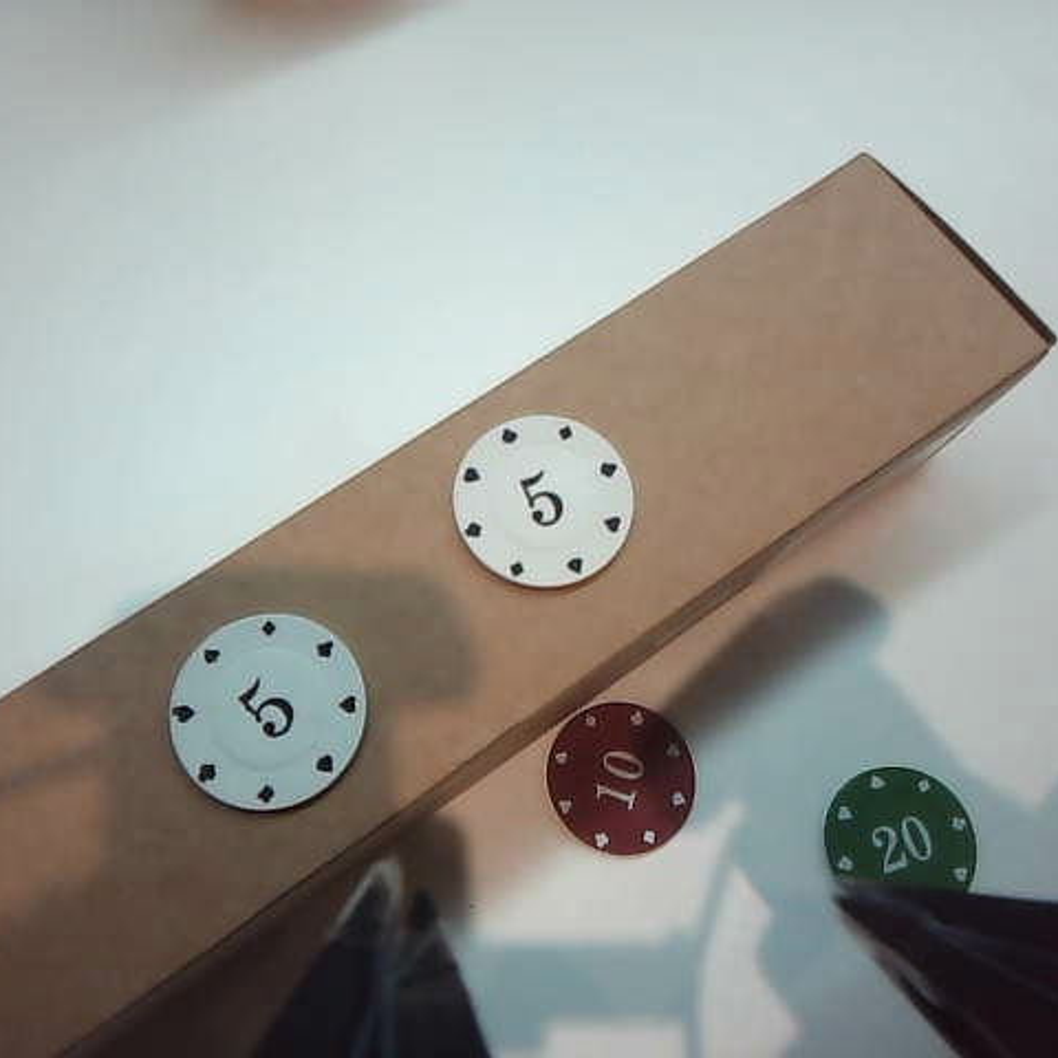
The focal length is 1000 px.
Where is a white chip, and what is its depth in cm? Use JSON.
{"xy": [272, 693], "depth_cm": 19.9}
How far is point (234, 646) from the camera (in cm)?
20.2
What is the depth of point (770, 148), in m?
0.32
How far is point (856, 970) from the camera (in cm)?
25.2
